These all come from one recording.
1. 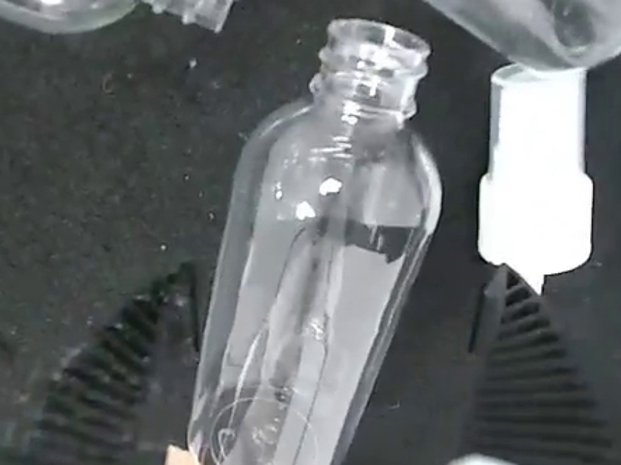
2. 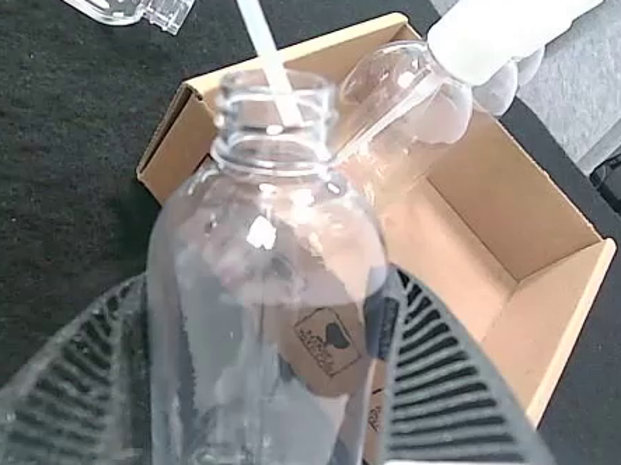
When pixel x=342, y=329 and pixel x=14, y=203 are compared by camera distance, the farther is pixel x=14, y=203.
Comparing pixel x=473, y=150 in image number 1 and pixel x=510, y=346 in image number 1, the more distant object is pixel x=473, y=150 in image number 1.
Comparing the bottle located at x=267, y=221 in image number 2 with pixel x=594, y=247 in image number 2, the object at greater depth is pixel x=594, y=247 in image number 2.
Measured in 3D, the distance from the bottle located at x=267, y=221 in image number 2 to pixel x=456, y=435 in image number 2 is 1.9 inches.
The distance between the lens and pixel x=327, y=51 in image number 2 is 10.1 inches.
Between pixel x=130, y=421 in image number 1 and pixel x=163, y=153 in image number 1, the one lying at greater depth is pixel x=163, y=153 in image number 1.
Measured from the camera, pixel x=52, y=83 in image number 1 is 5.4 inches away.
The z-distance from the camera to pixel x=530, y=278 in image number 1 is 5.7 inches.
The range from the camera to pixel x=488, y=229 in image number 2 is 12.7 inches.
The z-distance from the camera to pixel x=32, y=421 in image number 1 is 3.4 inches.
